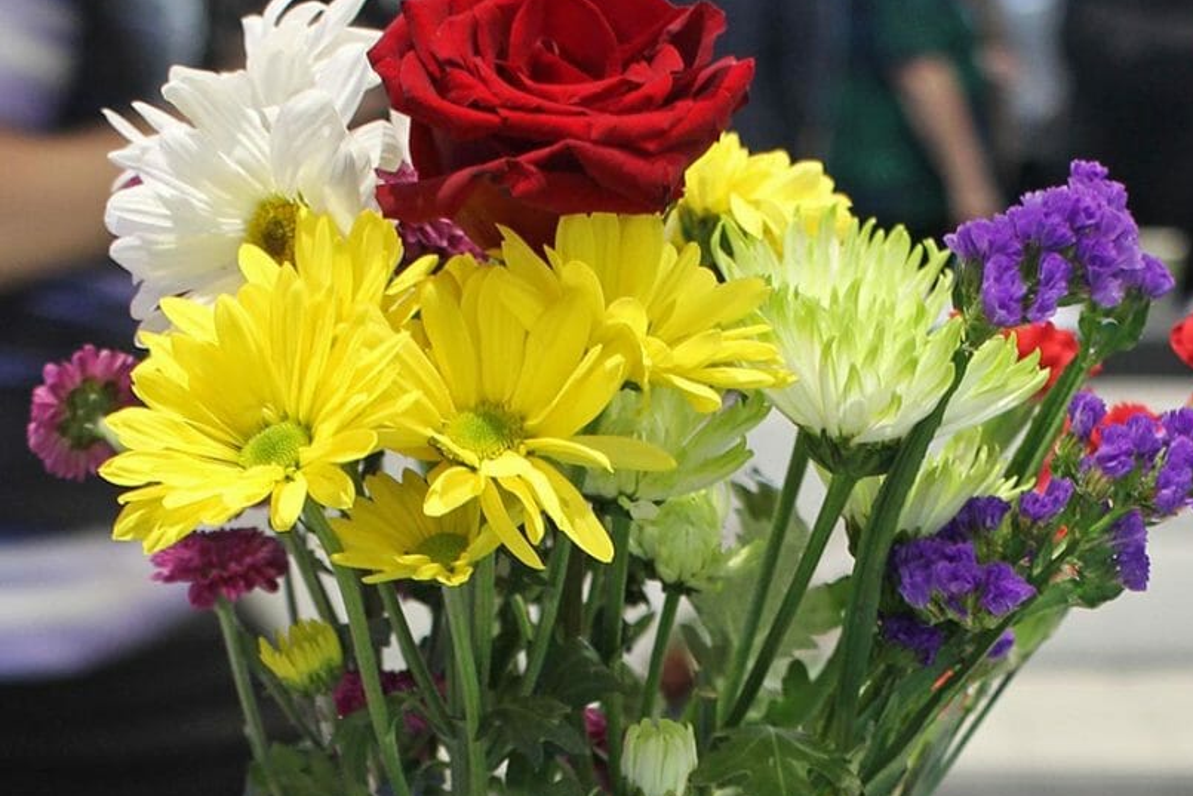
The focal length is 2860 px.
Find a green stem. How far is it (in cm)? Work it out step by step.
Pixel: (875, 566)
Opposite edges: (833, 741), (958, 356)
Size in the image = √((958 - 833)² + (741 - 356)²) = 405 px
Actual size ≈ 9.6 cm
Distance = focal length · actual size / size in the image = 2860 · 9.6 / 405 = 67.8 cm
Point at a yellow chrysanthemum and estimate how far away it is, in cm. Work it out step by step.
Pixel: (255, 408)
Opposite edges: (116, 523), (386, 322)
Size in the image = √((386 - 116)² + (523 - 322)²) = 337 px
Actual size ≈ 7.3 cm
Distance = focal length · actual size / size in the image = 2860 · 7.3 / 337 = 62.0 cm
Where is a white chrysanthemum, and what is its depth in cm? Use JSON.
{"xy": [249, 156], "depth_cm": 67.2}
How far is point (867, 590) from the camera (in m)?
0.677
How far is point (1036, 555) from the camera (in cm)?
66.9
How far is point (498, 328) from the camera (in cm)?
62.6
